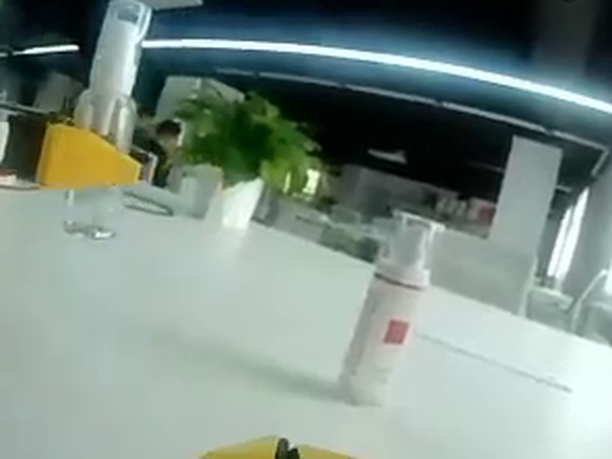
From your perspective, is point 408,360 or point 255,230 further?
point 255,230

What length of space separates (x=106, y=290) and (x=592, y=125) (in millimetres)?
5009

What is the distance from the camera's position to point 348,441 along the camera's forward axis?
21.0 cm

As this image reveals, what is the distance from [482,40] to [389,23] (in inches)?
32.11

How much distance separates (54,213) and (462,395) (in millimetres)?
549

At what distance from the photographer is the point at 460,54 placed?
11.732 ft

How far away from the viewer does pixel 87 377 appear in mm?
189

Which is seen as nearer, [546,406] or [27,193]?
[546,406]

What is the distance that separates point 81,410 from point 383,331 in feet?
0.571

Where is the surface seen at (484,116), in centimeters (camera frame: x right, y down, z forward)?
(209.9, -132.4, 474.4)

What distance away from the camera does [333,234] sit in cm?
379.4

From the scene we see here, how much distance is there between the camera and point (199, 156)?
3.038ft

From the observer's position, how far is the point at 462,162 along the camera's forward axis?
5130mm

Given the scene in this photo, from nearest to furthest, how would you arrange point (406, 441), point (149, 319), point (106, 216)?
point (106, 216) → point (406, 441) → point (149, 319)

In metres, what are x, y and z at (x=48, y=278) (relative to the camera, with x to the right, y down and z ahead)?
(-0.200, 0.038, 0.299)

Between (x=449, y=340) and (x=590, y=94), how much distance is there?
396.8 cm

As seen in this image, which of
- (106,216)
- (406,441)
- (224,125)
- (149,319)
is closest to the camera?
(106,216)

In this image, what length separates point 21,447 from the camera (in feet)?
0.391

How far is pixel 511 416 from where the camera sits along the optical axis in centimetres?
30.3

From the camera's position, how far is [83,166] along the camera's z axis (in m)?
0.179

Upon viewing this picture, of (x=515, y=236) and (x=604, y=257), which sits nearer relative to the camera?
(x=604, y=257)

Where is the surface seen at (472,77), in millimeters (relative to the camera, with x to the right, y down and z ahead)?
(1650, -1506, 3953)

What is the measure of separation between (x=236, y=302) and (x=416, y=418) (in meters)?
0.220
